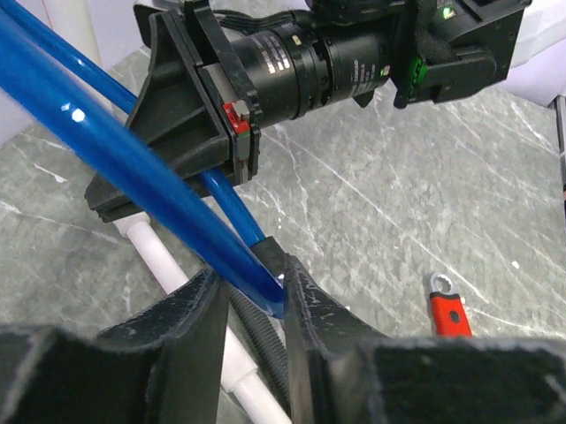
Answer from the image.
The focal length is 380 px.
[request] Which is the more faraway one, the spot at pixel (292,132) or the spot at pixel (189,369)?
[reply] spot at pixel (292,132)
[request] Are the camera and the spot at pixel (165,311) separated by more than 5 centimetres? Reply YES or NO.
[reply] YES
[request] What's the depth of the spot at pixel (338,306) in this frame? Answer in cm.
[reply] 9.3
